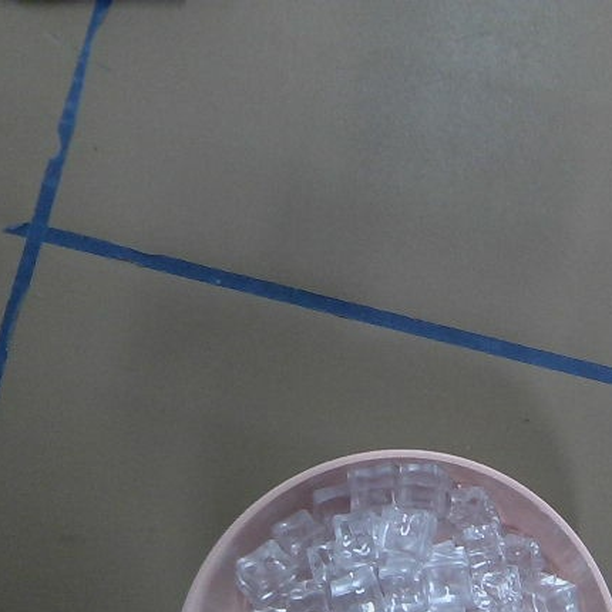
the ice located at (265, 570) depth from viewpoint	341 mm
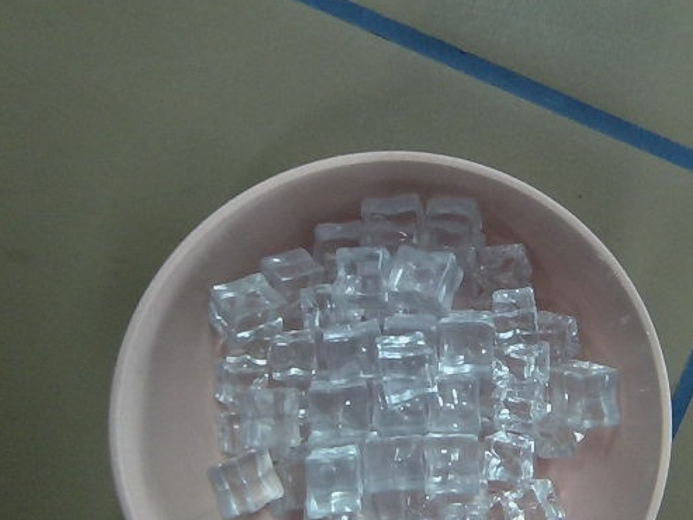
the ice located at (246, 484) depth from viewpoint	284 mm
